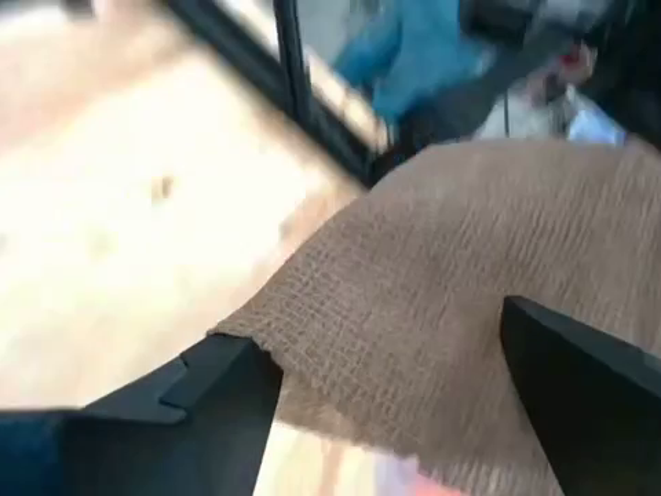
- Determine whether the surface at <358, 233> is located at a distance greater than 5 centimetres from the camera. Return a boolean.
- true
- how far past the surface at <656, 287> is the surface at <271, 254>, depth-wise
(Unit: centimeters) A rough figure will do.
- 32 centimetres
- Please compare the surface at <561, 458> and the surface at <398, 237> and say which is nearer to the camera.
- the surface at <561, 458>
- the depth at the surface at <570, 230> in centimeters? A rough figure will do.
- 11 centimetres
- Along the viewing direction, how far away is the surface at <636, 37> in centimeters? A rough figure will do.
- 17 centimetres
